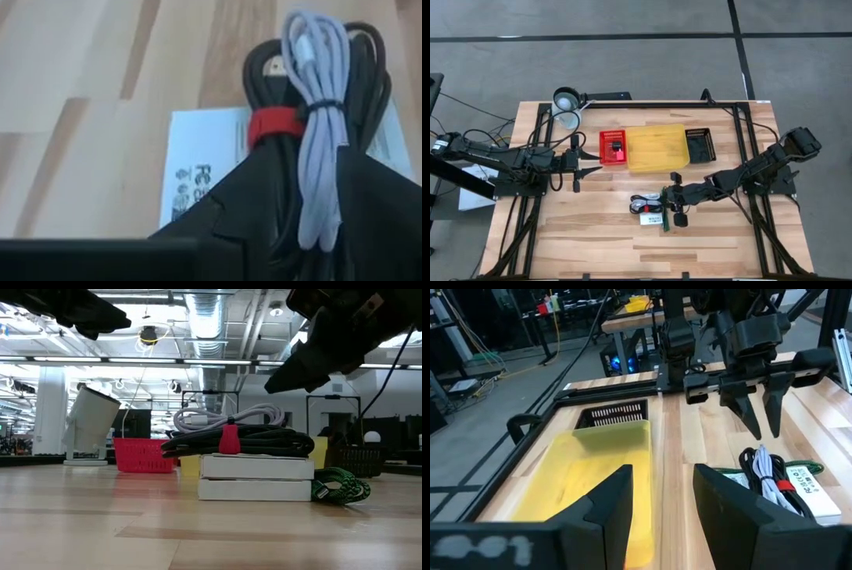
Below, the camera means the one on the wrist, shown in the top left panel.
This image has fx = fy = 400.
Input: The flat white printed packet at [197, 173] — how much sideways and how much up or down to line up? Measure in cm. No need to be exact. Digits only. Positive means right and down.
Output: -4, +5
Input: if the hand moves 11 cm straight ahead, does it still fall short of the flat white printed packet at [197, 173]
Answer yes or no.
Output: No
